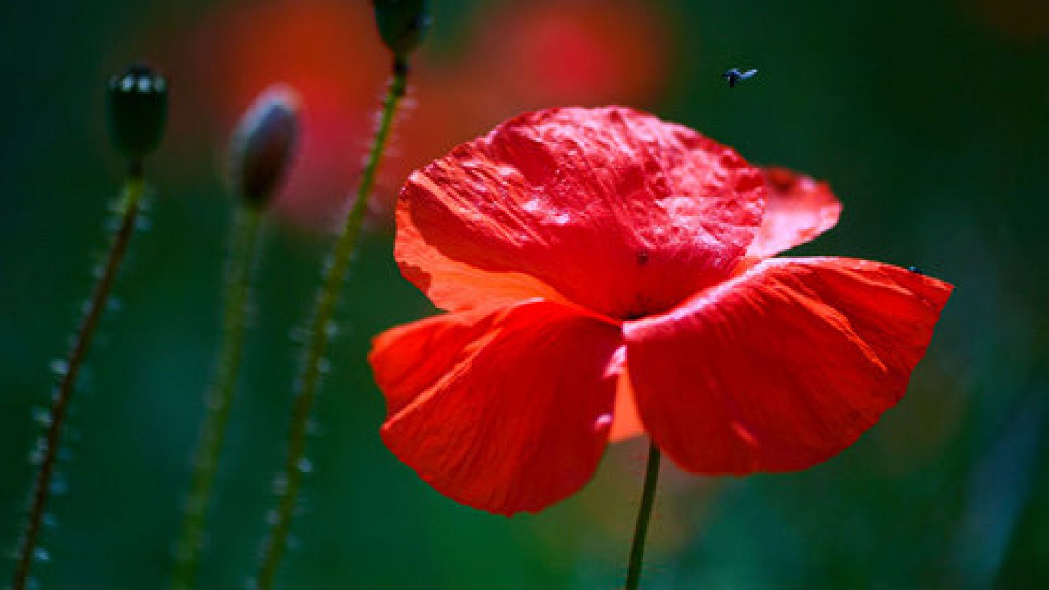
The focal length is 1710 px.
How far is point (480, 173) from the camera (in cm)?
23.4
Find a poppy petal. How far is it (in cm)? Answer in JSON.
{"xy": [579, 214], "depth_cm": 23.1}
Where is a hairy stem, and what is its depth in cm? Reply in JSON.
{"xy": [643, 518], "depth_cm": 20.9}
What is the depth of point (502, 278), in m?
0.23
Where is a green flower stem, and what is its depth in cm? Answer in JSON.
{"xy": [218, 394], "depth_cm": 25.5}
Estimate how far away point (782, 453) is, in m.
0.20
